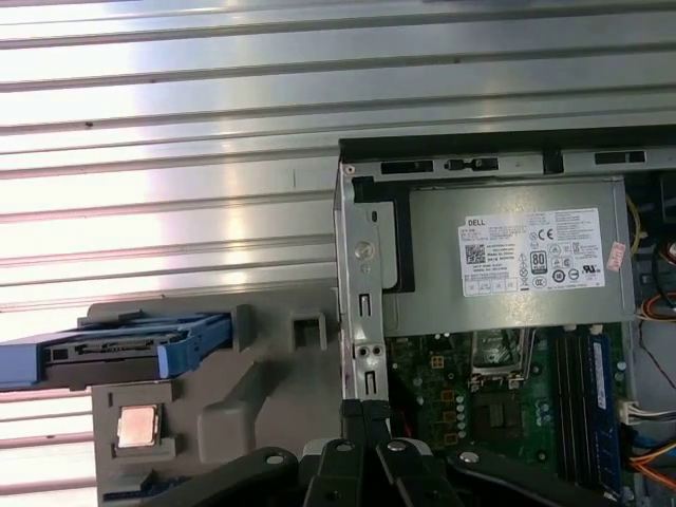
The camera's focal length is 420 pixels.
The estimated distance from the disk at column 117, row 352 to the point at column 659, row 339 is 44.4 cm.
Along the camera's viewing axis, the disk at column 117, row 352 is 21.9 cm out.
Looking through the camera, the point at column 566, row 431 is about 35.6 cm away.
